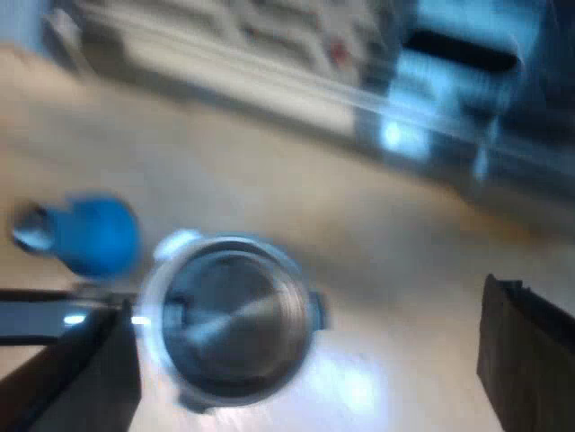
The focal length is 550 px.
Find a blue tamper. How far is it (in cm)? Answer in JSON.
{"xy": [94, 236], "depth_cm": 30.6}
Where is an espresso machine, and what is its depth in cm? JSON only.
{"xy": [449, 81], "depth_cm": 26.0}
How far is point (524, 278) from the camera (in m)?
0.30
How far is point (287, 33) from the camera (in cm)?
27.5
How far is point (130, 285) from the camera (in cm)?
33.7
